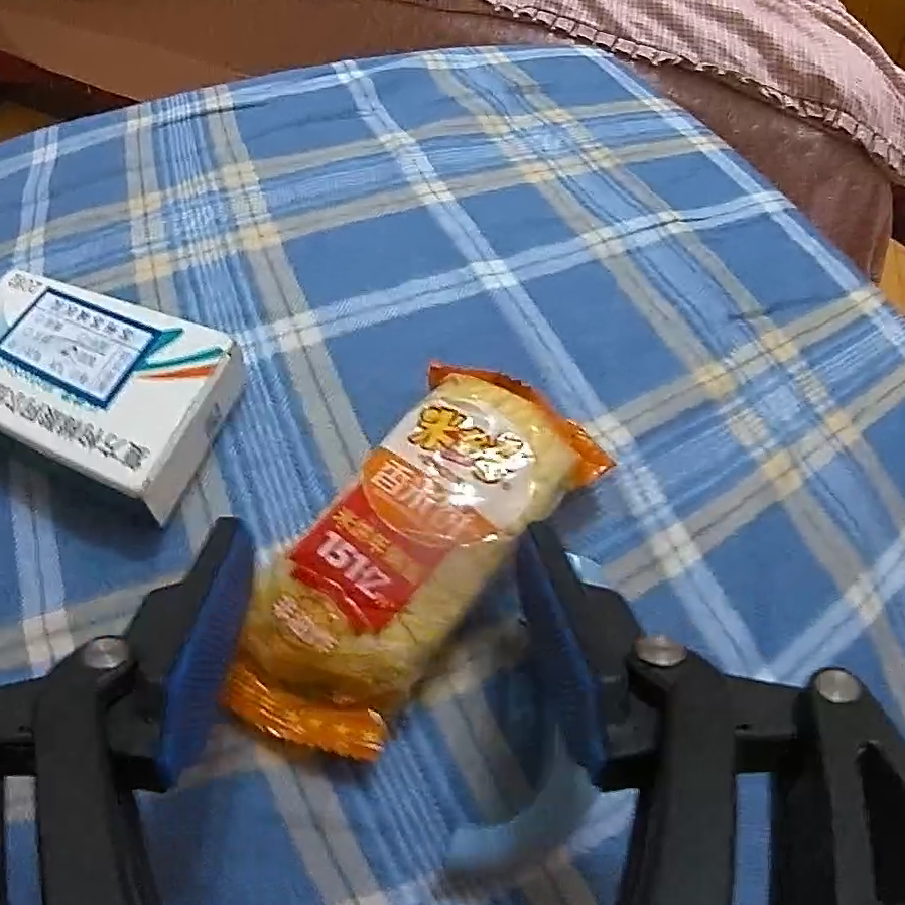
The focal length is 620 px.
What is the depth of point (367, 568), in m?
0.118
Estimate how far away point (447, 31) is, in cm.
65.3
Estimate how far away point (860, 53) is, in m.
0.510
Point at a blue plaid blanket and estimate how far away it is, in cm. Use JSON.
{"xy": [805, 501], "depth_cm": 15.0}
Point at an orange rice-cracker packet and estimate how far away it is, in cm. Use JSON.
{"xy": [358, 606], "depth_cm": 11.4}
